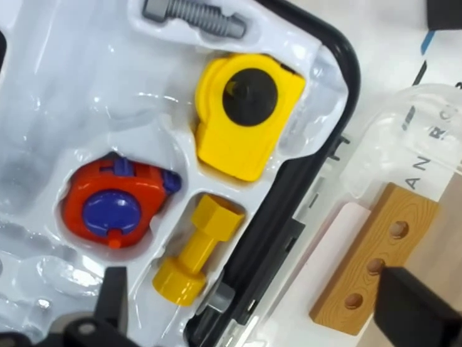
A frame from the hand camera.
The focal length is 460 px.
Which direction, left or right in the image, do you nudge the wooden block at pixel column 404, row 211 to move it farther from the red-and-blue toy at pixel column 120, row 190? right
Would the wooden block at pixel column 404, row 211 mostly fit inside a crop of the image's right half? yes
